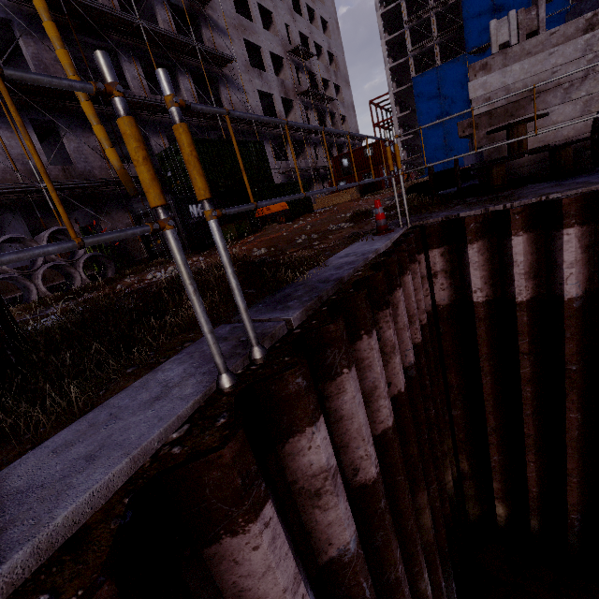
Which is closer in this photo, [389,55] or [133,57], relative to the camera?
[133,57]

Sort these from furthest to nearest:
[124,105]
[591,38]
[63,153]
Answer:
[63,153], [591,38], [124,105]

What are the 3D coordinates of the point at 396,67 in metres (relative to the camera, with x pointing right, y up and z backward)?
(17.43, 41.67, -53.88)

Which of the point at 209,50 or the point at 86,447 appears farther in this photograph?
the point at 209,50

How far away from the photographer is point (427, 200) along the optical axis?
18.6ft

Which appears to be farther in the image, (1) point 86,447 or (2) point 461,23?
(2) point 461,23

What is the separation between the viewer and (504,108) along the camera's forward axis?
229 inches

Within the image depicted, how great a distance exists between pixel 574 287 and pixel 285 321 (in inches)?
153

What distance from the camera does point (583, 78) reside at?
5.11 metres

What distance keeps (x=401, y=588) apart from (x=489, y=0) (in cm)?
6573

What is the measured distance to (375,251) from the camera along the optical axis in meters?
3.46

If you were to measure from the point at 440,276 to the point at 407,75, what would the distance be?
240ft

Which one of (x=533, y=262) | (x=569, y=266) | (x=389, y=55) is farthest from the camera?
(x=389, y=55)

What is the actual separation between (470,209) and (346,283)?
3.04 metres

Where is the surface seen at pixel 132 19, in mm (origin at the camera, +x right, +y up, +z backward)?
(-8894, 14924, -15945)

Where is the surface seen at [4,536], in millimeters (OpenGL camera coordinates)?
(-892, -717, -905)

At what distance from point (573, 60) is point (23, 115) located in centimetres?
1900

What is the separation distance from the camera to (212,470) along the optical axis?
1035mm

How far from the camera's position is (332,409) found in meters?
1.94

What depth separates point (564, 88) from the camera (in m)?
5.28

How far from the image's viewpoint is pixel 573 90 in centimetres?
523

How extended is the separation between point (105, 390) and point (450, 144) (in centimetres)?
6226

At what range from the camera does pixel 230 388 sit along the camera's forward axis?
1.45 m
